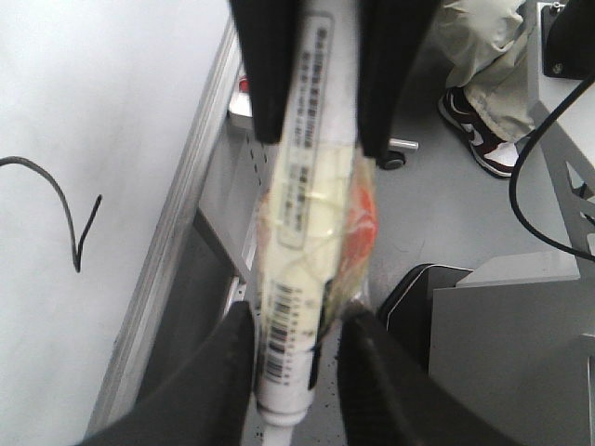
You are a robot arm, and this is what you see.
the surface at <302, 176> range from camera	8.4 cm
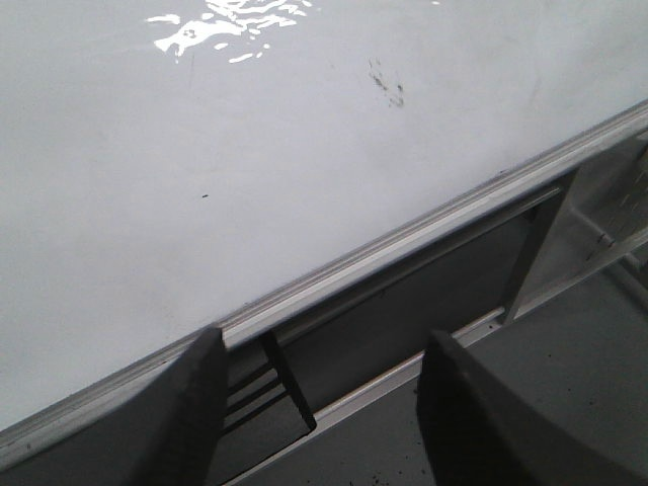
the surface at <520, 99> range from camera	30.3 cm
